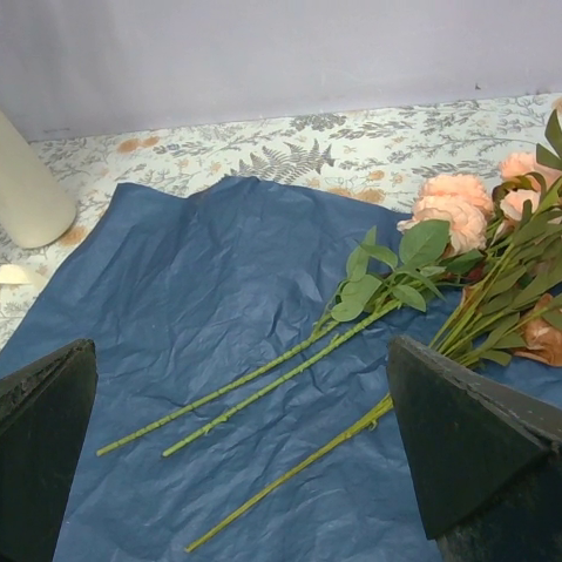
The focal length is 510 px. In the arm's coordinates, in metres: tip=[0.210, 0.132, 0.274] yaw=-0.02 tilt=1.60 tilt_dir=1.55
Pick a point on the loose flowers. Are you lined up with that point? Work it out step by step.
Loose flowers: pixel (492, 235)
Spot straight below the gripper: below the picture
Offset right in the picture ≈ 0.160 m
Offset up in the picture ≈ 0.254 m
Picture right, in the arm's axes = (cos(yaw), sin(yaw)) = (cos(-0.02), sin(-0.02)) = (1.000, -0.020)
Picture up, in the arm's axes = (-sin(yaw), cos(yaw)) = (0.020, 1.000)
Move = offset right × picture right + offset up × picture up = 0.160 × (1.000, -0.020) + 0.254 × (0.020, 1.000) = (0.165, 0.251) m
Target = tip + move = (0.210, 0.132) + (0.165, 0.251) = (0.375, 0.383) m
Distance to move = √(0.165² + 0.251²) = 0.300 m
Lined up (within 0.02 m)? 0.300 ≥ 0.02, so no
